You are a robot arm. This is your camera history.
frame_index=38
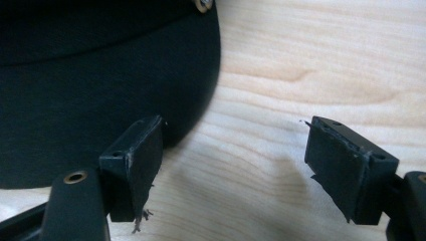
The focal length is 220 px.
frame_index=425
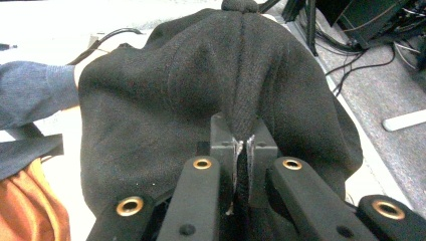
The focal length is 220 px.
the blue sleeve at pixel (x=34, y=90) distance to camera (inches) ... 15.7
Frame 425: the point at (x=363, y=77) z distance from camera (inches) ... 53.3
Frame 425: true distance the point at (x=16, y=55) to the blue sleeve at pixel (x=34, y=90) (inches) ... 38.5
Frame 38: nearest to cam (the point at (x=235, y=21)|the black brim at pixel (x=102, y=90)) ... black brim at pixel (x=102, y=90)
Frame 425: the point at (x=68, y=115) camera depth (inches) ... 17.4
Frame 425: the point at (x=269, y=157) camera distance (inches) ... 3.2
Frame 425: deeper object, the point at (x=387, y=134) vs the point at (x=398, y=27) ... point at (x=398, y=27)
